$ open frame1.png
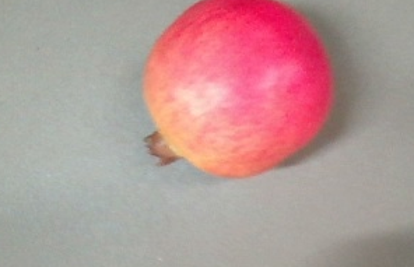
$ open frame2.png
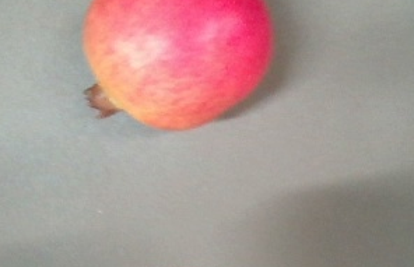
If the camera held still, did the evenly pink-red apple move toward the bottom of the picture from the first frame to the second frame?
no

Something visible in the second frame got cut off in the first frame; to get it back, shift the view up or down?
down

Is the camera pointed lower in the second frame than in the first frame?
yes

